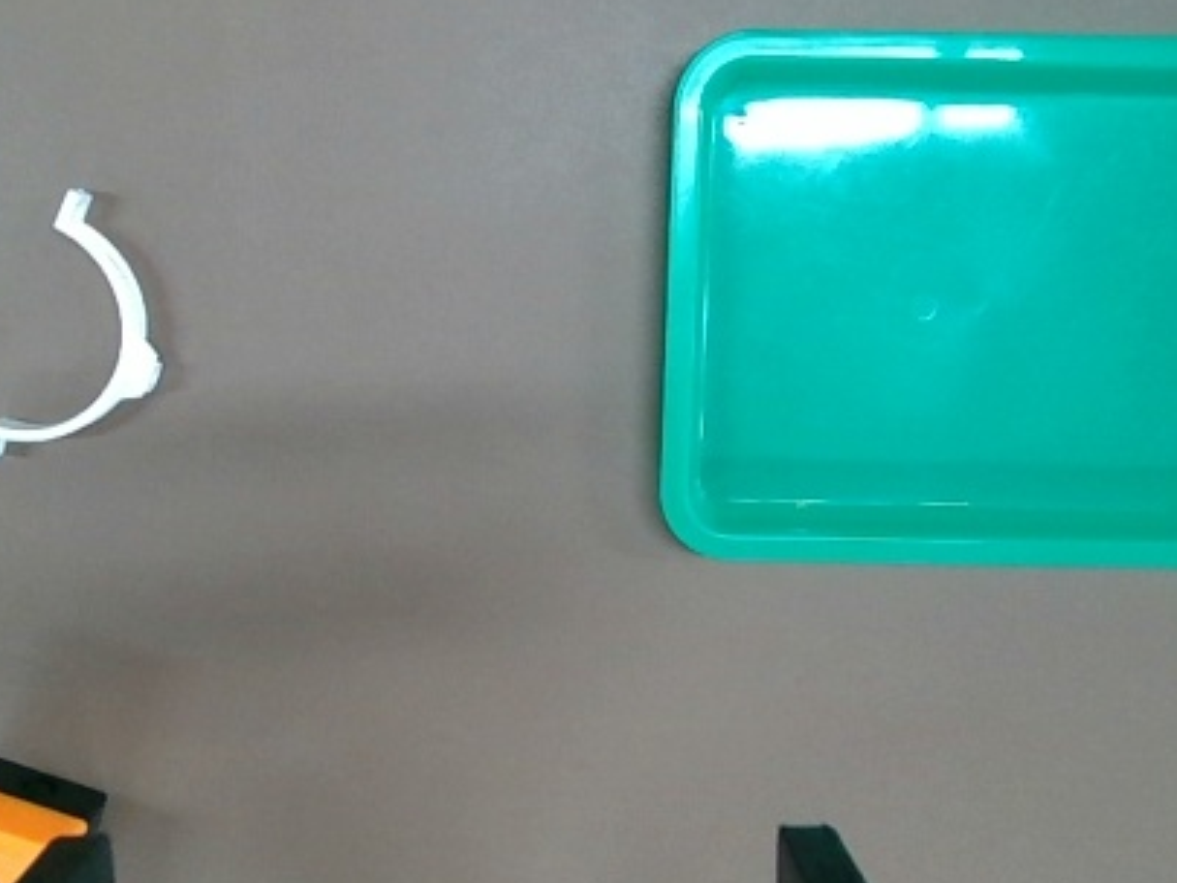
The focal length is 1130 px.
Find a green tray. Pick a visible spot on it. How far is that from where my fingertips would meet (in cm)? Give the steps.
Where the fingertips would meet: at (447, 849), depth: about 16.4 cm
Green tray: at (1012, 291), depth: about 58.3 cm
Forward = object depth - fingertip depth = 58.3 - 16.4 = 41.9 cm
Right of the fingertips: about 26.6 cm
Down from the fingertips: about -13.7 cm
Total distance = sqrt(forward^2 + right^2 + down^2) = sqrt(41.9^2 + 26.6^2 + (-13.7)^2) = 51.5 cm
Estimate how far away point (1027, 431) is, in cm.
59.7
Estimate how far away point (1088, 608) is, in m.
0.615
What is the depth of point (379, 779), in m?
0.646
